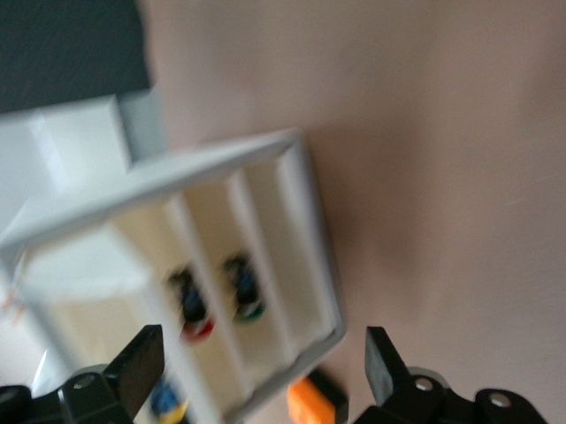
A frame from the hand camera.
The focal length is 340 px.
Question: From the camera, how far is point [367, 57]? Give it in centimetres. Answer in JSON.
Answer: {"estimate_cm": 28.2}

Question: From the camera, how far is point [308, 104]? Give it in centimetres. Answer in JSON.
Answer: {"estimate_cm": 35.9}

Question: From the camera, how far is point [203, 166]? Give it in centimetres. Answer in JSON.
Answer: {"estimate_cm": 32.4}

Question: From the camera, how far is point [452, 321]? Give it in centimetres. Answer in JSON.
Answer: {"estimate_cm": 31.0}

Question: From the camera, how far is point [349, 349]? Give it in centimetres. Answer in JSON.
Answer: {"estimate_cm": 47.0}

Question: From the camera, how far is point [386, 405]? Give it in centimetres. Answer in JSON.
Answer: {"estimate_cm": 9.2}

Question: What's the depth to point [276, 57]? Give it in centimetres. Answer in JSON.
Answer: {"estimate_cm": 37.2}

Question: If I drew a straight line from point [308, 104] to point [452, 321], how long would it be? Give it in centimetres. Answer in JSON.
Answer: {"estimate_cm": 25.4}

